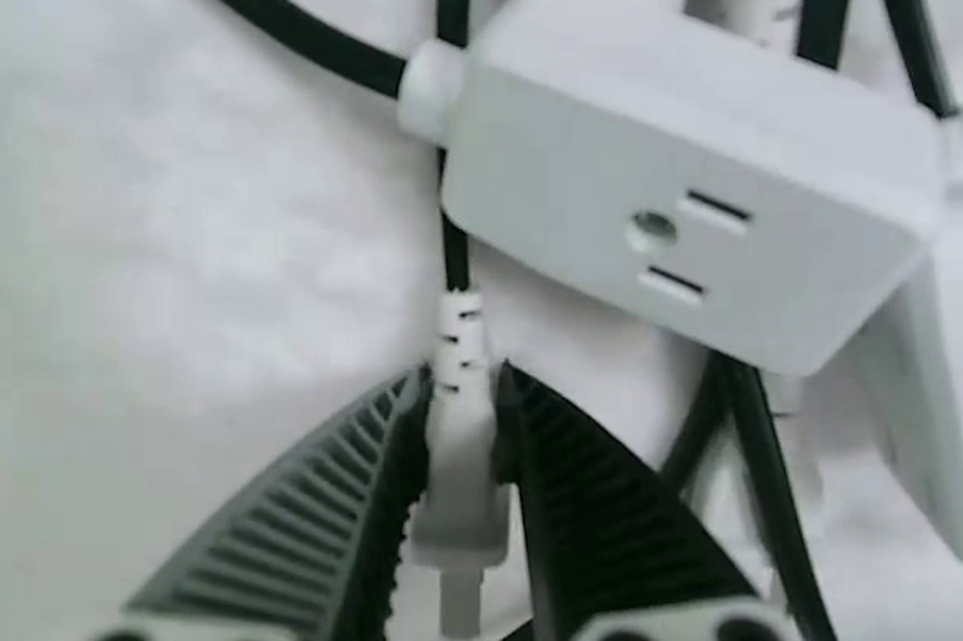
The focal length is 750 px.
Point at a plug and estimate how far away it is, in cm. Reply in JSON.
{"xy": [694, 176], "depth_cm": 7.2}
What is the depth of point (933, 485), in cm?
8.9
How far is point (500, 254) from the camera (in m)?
0.11
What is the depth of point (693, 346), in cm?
11.6
